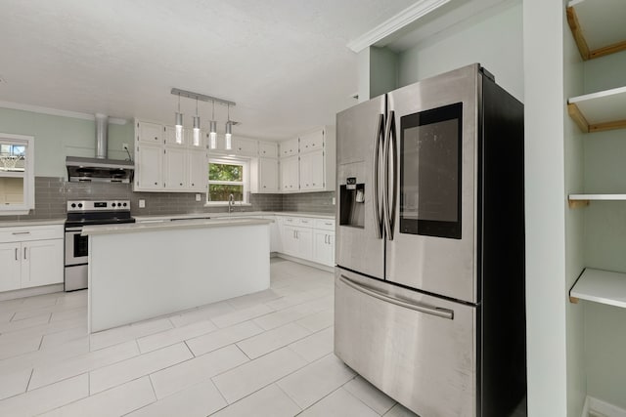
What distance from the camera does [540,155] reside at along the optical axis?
4.05ft

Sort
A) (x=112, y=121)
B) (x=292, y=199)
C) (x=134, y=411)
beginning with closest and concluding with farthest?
(x=134, y=411) < (x=112, y=121) < (x=292, y=199)

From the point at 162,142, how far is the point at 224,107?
1.49 meters

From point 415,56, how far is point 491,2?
0.64 metres

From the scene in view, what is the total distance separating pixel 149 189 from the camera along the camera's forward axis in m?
4.69

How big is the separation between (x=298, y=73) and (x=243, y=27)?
2.96 feet

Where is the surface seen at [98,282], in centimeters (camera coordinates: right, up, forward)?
(-197, -68, 262)

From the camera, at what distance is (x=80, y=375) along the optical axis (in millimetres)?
1940

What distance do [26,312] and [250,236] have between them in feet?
8.04

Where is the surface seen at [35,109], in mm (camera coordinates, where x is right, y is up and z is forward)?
(-3866, 1377, 3986)

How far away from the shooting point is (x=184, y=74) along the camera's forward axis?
299 centimetres

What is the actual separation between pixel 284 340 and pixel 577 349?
1.92 metres

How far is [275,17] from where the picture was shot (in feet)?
6.84

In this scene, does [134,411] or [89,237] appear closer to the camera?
[134,411]

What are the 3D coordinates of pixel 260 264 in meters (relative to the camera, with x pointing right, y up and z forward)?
(-0.68, -0.73, 3.72)

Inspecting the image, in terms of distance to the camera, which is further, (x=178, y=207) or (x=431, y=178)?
(x=178, y=207)

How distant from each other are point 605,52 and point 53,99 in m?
5.39

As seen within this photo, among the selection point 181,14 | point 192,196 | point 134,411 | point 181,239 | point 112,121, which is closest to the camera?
point 134,411

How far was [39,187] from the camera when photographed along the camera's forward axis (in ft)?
13.3

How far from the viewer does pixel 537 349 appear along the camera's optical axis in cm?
125

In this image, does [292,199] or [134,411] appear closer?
[134,411]

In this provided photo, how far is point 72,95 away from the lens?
140 inches

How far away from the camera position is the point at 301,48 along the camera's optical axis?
251 centimetres
